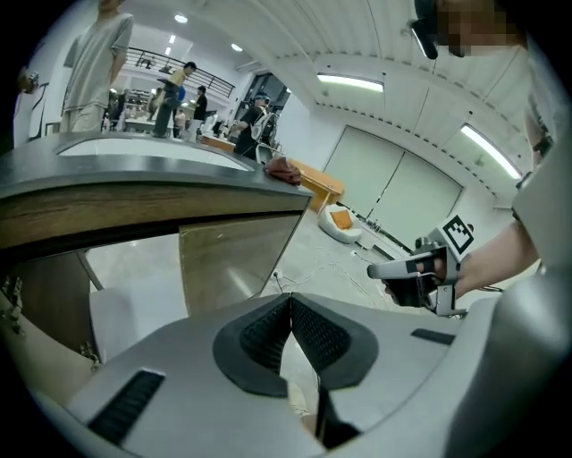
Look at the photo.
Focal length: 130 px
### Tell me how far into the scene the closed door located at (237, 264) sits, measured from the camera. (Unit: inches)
14.1

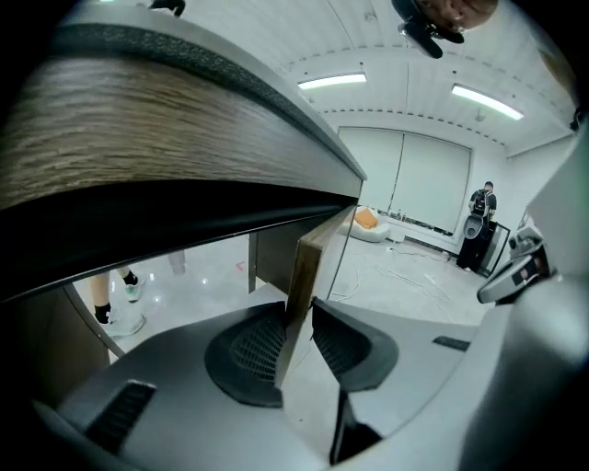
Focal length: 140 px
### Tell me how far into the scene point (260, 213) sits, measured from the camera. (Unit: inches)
4.6

